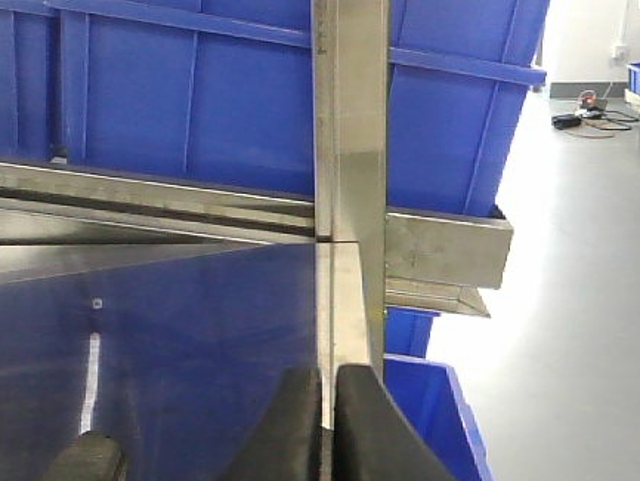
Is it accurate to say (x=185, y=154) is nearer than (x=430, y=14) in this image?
No

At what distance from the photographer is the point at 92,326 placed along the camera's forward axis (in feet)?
1.69

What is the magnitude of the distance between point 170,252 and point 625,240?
7.835 feet

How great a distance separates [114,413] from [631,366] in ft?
5.81

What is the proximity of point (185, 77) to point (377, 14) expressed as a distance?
21.0 cm

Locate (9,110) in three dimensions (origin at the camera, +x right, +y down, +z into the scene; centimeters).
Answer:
(-31.5, -13.2, 74.7)

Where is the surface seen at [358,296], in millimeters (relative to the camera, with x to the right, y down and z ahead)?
(29, 43, 555)

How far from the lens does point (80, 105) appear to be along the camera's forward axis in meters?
0.71

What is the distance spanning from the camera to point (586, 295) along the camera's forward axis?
2281 mm

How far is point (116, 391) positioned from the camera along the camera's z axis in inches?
17.28

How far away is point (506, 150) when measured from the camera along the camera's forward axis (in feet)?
2.35

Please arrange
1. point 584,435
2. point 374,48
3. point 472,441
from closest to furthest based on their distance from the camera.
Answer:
point 374,48 < point 472,441 < point 584,435

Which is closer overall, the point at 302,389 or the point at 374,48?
the point at 302,389

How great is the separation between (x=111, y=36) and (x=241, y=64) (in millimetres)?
122

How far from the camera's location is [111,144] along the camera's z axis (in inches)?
28.52

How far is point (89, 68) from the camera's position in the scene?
2.284 ft

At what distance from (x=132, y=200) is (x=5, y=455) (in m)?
0.34

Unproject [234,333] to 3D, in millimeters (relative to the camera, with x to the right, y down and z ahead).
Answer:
(-59, 64, 502)

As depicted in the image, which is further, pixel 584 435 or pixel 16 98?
pixel 584 435

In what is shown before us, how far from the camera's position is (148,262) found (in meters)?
0.62

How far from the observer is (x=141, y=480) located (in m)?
0.37

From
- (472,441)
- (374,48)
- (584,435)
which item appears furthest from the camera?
(584,435)

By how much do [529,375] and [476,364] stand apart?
137mm
